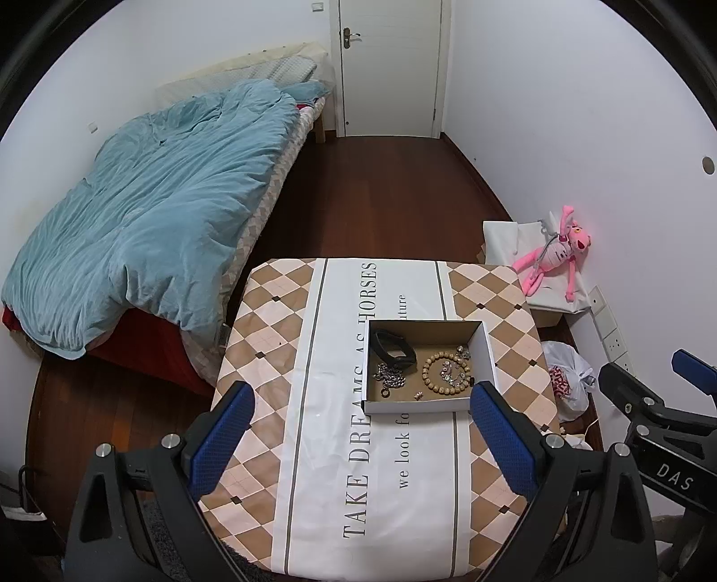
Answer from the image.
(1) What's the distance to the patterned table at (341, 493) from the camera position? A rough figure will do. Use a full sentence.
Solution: Looking through the camera, the patterned table at (341, 493) is about 31 cm away.
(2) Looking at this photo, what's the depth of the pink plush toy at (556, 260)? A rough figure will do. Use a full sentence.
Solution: From where the picture was taken, the pink plush toy at (556, 260) is about 79 cm away.
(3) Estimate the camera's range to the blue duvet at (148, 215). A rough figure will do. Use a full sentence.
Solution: The distance between the lens and the blue duvet at (148, 215) is 42 cm.
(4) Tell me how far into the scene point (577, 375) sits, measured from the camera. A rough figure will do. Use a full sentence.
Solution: From the viewpoint of this photo, point (577, 375) is 64 cm away.
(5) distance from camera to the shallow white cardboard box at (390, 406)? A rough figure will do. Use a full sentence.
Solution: Measured from the camera, the shallow white cardboard box at (390, 406) is 34 cm away.
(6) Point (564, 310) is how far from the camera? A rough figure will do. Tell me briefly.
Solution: The range from the camera to point (564, 310) is 77 cm.
